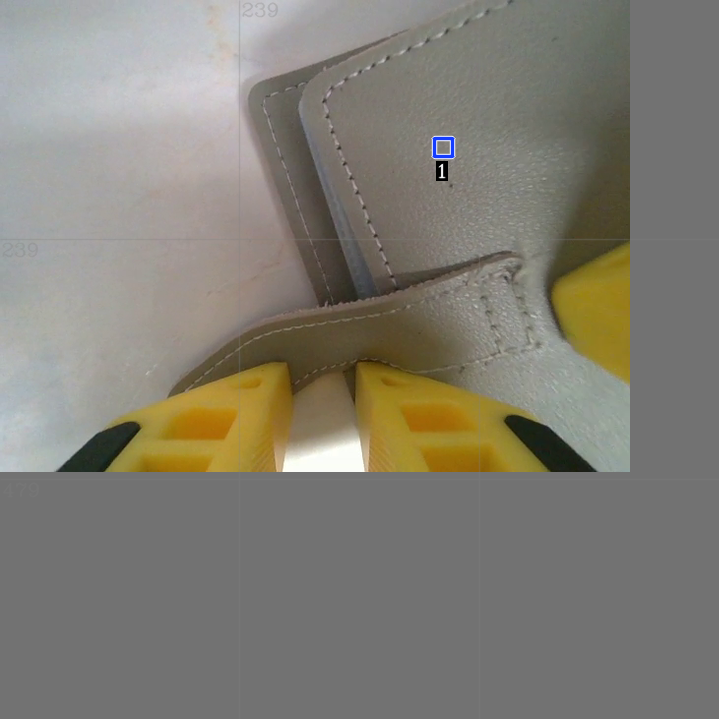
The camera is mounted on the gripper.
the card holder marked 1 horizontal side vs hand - right
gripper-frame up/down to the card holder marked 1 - 5.4 cm up
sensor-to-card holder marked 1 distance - 7.6 cm
